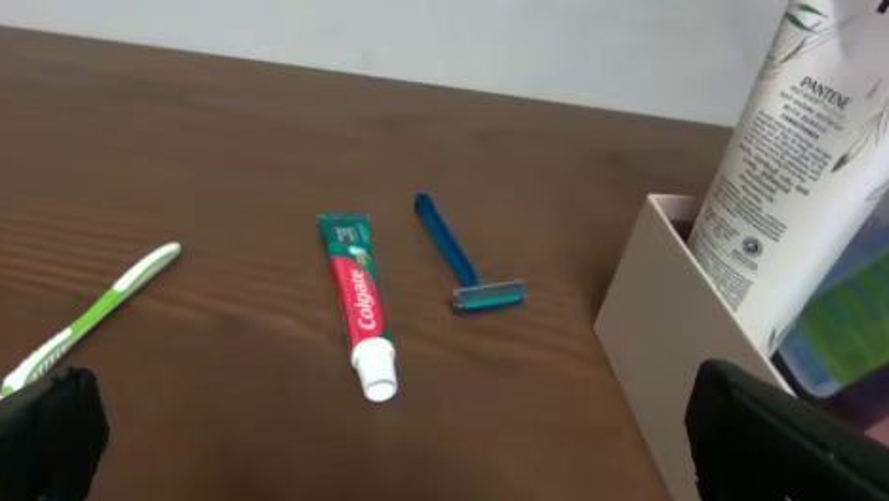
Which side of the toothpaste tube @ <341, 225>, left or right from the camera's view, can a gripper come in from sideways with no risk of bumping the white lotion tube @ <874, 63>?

Left.

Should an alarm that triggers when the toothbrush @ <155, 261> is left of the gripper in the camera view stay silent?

No.

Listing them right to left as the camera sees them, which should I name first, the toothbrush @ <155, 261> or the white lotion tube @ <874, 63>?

The white lotion tube.

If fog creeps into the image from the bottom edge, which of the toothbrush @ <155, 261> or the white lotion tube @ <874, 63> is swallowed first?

The toothbrush.

